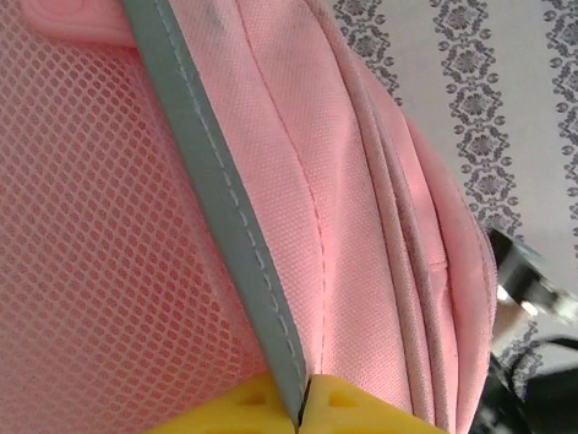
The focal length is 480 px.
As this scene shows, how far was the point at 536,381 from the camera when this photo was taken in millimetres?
322

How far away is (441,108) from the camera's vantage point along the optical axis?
69.8 centimetres

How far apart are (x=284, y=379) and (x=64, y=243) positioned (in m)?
0.06

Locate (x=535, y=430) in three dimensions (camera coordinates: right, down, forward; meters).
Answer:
(0.163, 0.141, 0.310)

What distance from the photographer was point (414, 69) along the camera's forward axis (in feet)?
2.29

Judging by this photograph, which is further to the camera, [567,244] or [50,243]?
[567,244]

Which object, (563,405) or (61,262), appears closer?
(61,262)

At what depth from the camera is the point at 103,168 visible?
10.1 cm

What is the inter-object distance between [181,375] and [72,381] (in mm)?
22

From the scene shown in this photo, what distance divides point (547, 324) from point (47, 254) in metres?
0.80

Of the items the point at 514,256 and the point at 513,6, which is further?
the point at 513,6

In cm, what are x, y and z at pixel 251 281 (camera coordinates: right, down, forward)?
(-0.6, 1.1, 8.2)

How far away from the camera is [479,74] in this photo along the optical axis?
0.67m

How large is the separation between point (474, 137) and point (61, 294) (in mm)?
685

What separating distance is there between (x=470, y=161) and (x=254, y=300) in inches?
27.07

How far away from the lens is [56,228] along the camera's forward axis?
10.0 centimetres

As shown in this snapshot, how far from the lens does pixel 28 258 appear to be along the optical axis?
9.9 cm

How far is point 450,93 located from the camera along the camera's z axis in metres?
0.69

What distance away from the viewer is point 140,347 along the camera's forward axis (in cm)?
10.1

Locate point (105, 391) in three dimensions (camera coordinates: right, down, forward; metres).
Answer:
(-0.038, 0.036, 0.100)

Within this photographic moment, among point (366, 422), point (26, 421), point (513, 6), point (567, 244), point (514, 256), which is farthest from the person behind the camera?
point (567, 244)

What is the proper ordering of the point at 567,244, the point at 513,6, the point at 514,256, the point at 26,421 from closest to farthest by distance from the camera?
1. the point at 26,421
2. the point at 514,256
3. the point at 513,6
4. the point at 567,244

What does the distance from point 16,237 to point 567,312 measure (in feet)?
1.03
